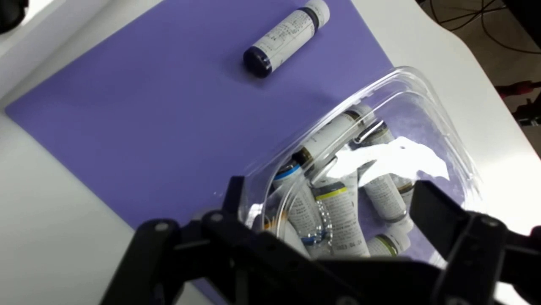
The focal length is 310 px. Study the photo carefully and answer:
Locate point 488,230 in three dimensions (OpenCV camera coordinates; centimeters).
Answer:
(7.5, 2.7, 10.8)

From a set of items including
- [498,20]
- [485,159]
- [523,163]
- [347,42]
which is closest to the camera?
[347,42]

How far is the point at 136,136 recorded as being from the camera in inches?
8.04

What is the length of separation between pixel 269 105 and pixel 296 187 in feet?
0.224

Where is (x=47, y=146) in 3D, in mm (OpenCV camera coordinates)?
(-133, -5, 184)

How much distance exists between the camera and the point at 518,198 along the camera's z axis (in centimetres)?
38.3

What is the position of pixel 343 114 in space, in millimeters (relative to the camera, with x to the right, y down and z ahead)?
(58, -32, 254)

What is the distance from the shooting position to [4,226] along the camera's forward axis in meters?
0.174

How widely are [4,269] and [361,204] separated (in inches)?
9.73

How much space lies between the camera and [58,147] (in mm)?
187

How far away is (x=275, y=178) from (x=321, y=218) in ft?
0.147

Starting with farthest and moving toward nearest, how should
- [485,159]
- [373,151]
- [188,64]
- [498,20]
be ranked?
[498,20] > [485,159] > [373,151] > [188,64]

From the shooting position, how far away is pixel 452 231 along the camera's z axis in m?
0.125

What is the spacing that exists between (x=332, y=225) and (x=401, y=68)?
17.5 cm

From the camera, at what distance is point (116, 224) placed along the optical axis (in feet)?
0.648

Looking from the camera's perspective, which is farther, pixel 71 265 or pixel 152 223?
pixel 71 265

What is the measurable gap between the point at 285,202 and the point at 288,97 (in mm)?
85

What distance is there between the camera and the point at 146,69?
8.21 inches

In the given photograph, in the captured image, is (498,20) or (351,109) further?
(498,20)

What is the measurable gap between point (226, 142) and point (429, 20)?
0.845 feet

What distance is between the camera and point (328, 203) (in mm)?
228

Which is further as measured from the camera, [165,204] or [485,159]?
[485,159]

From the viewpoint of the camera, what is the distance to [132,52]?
206mm
